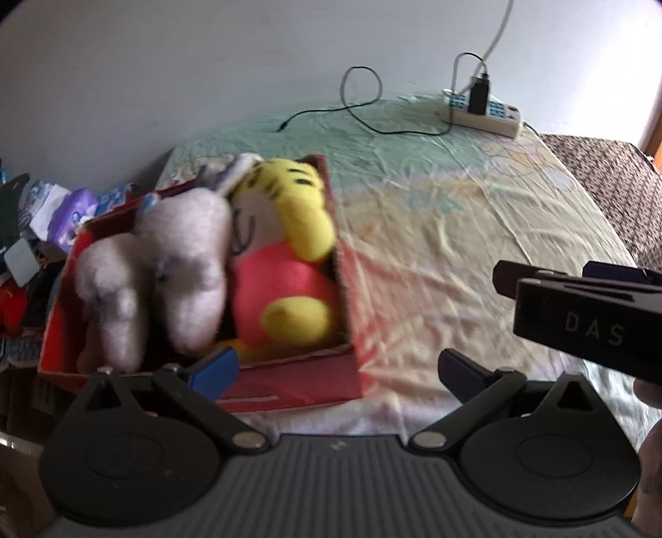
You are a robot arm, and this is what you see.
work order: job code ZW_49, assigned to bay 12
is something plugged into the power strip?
yes, a black plug is in the power strip.

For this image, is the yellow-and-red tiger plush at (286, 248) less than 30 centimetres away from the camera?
Yes

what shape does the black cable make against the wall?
it curls into a loop.

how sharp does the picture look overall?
it's a bit soft and blurry, especially around the toys.

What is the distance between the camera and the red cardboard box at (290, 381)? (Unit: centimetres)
19.2 centimetres

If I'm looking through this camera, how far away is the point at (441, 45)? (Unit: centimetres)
46.6 centimetres

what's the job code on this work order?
ZW_49

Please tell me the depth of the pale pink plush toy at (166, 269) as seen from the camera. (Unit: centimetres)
19.0 centimetres

